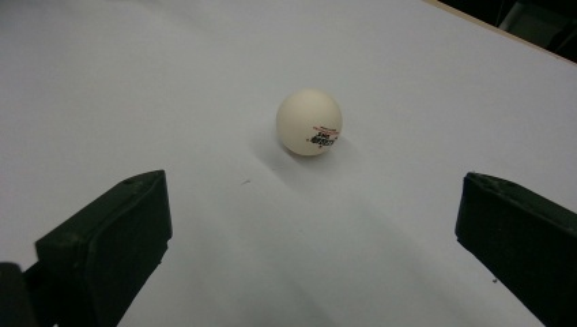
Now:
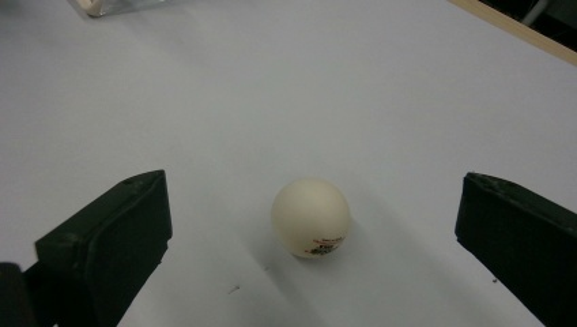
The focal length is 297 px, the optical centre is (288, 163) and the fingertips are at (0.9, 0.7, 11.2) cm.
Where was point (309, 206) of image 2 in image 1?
[308, 104]
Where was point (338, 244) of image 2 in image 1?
[333, 136]
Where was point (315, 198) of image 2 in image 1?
[312, 100]
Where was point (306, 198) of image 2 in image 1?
[305, 101]
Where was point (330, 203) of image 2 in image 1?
[325, 103]
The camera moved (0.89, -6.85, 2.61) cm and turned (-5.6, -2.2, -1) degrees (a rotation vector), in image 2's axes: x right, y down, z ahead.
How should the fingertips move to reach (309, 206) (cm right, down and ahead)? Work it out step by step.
Match in image 1: (308, 104)
Lens distortion: small
Corrected for the turn = (308, 104) rotated by (5.6, 2.2, 1) degrees = (321, 73)
Shift in y = 73 - 206 = -133 px
Pixels from centre = 73 - 163 = -90 px
Depth = (focal length * move down - pixels from centre * move ahead) / shift = (297 * (-6.85) - (-90) * 2.61) / (-133) = (-2034.45 - (-234.9)) / (-133) = -1799.55 / (-133) = 13.5 cm
Right of the camera = (x - centre x) * depth / focal length = (309 - 288) * 13.5 / 297 = 1.0 cm
Down from the camera = (y - centre y) * depth / focal length = (206 - 163) * 13.5 / 297 = 2.0 cm
From the fingertips = (right, down, depth) - fingertips = (1.0, 2.0, 13.5) - (0.9, 0.7, 11.2) = (0.1, 1.3, 2.3) cm
Between the fingers? no
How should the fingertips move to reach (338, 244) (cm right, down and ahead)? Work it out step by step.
Match in image 1: (333, 136)
Lens distortion: small
Corrected for the turn = (333, 136) rotated by (5.6, 2.2, 1) degrees = (346, 107)
Shift in y = 107 - 244 = -137 px
Pixels from centre = 107 - 163 = -56 px
Depth = (focal length * move down - pixels from centre * move ahead) / shift = (297 * (-6.85) - (-56) * 2.61) / (-137) = (-2034.45 - (-146.16)) / (-137) = -1888.29 / (-137) = 13.8 cm
Right of the camera = (x - centre x) * depth / focal length = (338 - 288) * 13.8 / 297 = 2.3 cm
Down from the camera = (y - centre y) * depth / focal length = (244 - 163) * 13.8 / 297 = 3.8 cm
From the fingertips = (right, down, depth) - fingertips = (2.3, 3.8, 13.8) - (0.9, 0.7, 11.2) = (1.4, 3.1, 2.6) cm
Between the fingers? no
